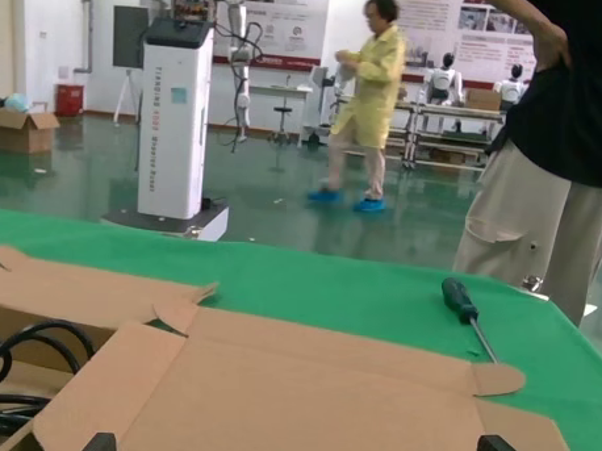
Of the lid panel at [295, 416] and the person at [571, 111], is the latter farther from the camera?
Yes.
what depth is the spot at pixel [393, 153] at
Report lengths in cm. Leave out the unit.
665.2
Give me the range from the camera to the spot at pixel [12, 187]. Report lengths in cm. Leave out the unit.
375.6
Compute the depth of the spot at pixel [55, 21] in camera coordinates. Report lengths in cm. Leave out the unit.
638.3
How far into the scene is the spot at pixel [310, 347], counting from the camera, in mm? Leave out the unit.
433
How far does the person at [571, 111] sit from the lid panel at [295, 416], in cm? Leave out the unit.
110.0
